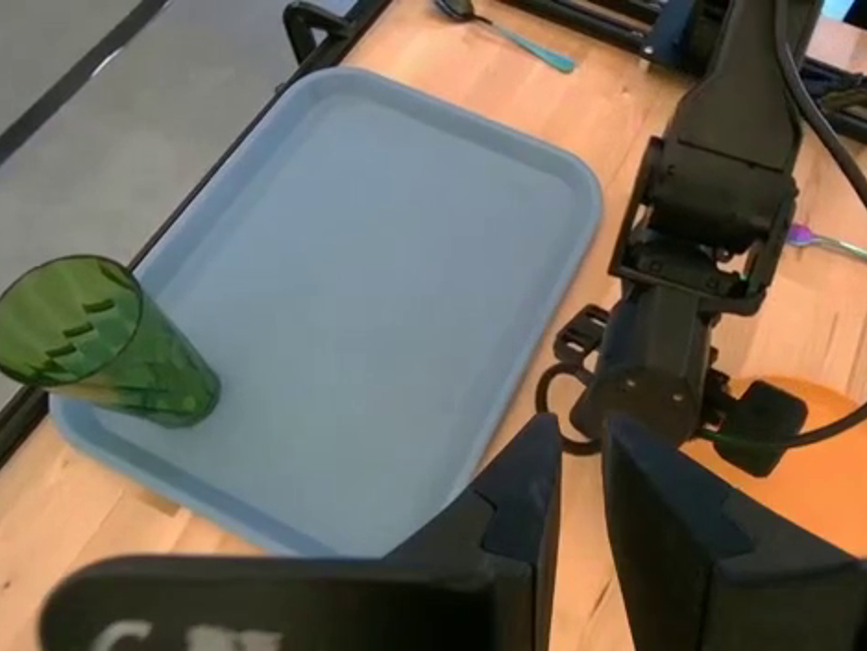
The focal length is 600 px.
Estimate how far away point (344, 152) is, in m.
0.617
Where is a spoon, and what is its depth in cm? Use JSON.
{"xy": [553, 61], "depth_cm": 68.6}
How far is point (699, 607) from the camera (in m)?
0.061
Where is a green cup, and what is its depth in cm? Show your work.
Pixel: (84, 341)
Endpoints: (91, 400), (129, 272)
Size in the image = √((129 - 91)² + (400 - 272)²) = 134 px
Actual size ≈ 8.5 cm
Depth = focal length · actual size / size in the image = 600 · 8.5 / 134 = 38.1 cm
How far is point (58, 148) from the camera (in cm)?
165.5
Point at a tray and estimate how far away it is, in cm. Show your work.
Pixel: (359, 267)
Endpoints: (218, 521), (436, 101)
Size in the image = √((436 - 218)² + (521 - 101)²) = 473 px
Actual size ≈ 45.4 cm
Depth = focal length · actual size / size in the image = 600 · 45.4 / 473 = 57.6 cm
